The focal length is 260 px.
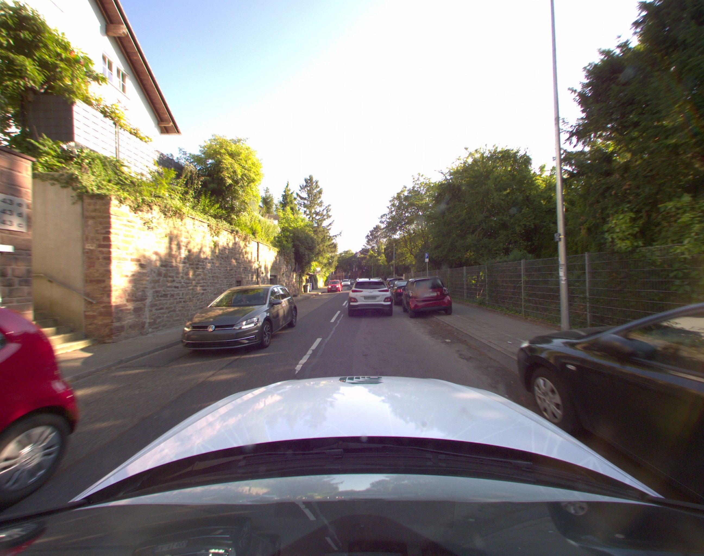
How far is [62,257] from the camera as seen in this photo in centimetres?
657

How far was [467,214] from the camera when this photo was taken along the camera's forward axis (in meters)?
15.6

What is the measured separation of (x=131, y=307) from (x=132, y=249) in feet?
5.11

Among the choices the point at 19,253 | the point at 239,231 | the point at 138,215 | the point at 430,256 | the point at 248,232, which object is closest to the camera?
the point at 19,253

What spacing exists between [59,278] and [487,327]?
11239mm

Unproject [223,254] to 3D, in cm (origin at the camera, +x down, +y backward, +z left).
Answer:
(-97, -1168, 592)

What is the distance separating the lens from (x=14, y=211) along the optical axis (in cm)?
473

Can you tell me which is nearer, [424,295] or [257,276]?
[424,295]

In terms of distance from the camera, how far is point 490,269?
36.2ft

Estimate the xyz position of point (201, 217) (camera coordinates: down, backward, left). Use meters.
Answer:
(-2.40, -10.78, 6.36)

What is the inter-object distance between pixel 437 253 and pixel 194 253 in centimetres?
1463

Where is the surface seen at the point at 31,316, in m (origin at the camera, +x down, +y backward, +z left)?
(0.31, -2.10, 2.59)

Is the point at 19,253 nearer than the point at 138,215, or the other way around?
the point at 19,253

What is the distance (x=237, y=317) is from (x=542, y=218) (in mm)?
16067

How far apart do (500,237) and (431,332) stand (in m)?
8.92

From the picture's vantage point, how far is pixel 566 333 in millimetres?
2686

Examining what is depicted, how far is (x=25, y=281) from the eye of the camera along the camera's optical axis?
4918 millimetres

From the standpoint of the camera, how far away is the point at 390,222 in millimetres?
28884

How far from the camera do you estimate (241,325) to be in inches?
222

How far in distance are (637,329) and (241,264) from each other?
555 inches

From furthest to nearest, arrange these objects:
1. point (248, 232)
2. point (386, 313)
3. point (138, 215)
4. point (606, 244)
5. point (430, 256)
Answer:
point (430, 256)
point (248, 232)
point (386, 313)
point (138, 215)
point (606, 244)

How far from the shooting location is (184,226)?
8846 mm
